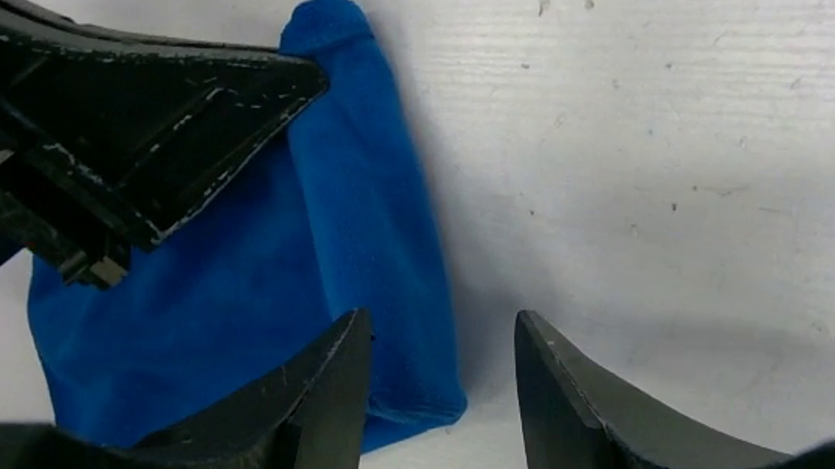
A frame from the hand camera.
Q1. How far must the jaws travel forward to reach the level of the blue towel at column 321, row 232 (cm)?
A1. 5.6 centimeters

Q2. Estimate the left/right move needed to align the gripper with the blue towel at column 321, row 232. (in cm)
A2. left 4.1 centimeters

